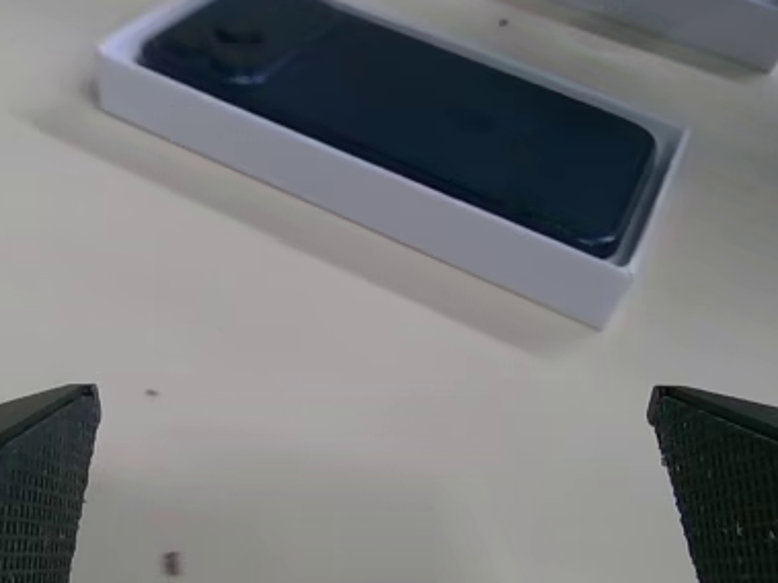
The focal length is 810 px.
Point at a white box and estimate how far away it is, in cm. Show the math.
Pixel: (345, 185)
Opposite edges: (134, 20), (644, 231)
Size in the image = √((644 - 134)² + (231 - 20)²) = 552 px
Real size ≈ 16.8 cm
Depth = focal length × real size / size in the image = 810 × 16.8 / 552 = 24.7 cm
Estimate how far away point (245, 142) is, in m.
0.24
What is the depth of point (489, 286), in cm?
22.7
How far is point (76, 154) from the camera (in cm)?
24.4
